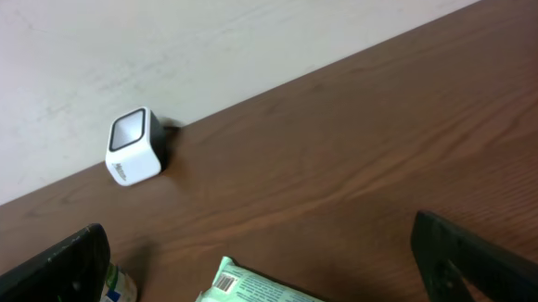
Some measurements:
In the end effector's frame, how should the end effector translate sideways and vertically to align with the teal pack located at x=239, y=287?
0.4 inches left and 5.8 inches down
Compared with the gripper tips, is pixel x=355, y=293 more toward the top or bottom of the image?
Bottom
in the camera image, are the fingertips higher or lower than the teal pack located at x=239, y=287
Higher
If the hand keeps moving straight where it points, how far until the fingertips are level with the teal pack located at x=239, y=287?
About 4.0 inches
